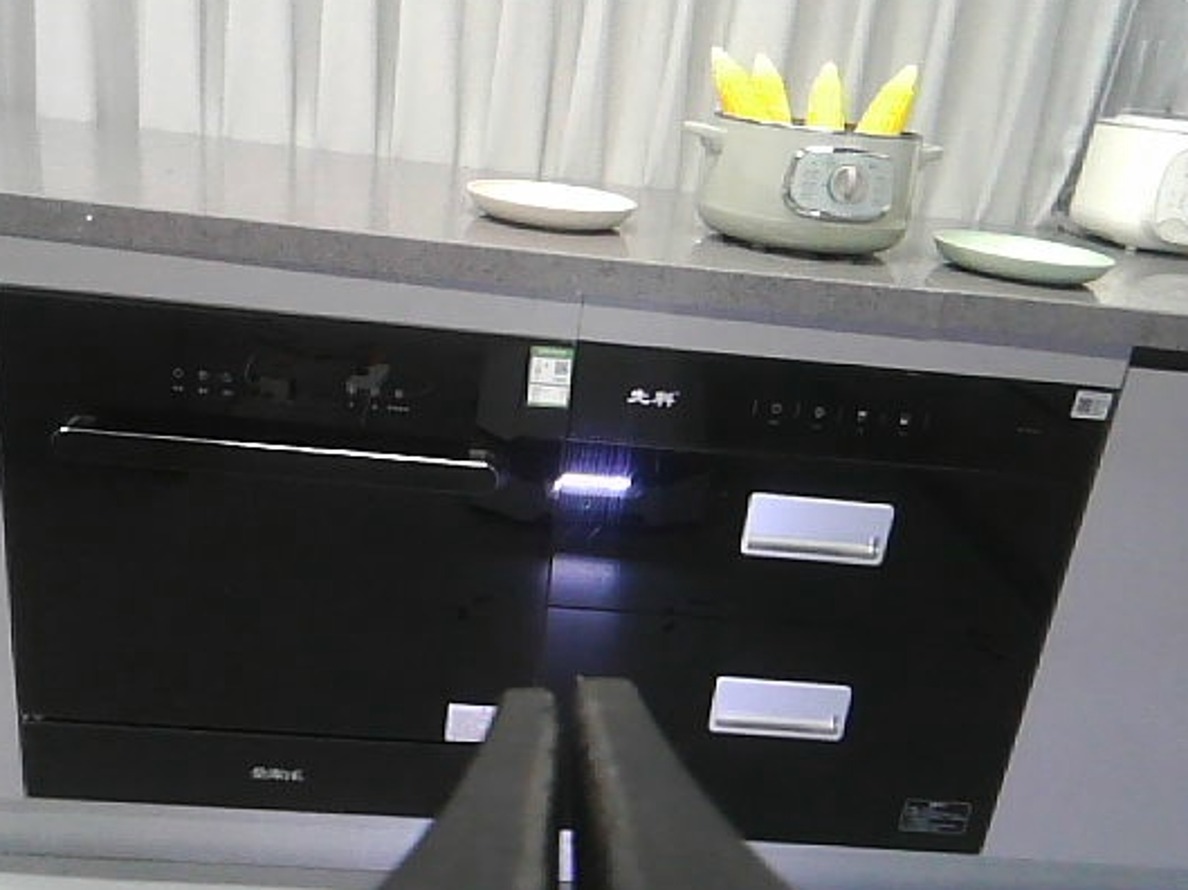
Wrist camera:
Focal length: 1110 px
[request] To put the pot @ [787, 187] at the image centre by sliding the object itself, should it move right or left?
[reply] Left.
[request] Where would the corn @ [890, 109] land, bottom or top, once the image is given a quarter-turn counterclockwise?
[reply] Top.
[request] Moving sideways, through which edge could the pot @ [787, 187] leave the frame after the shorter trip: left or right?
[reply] Right.
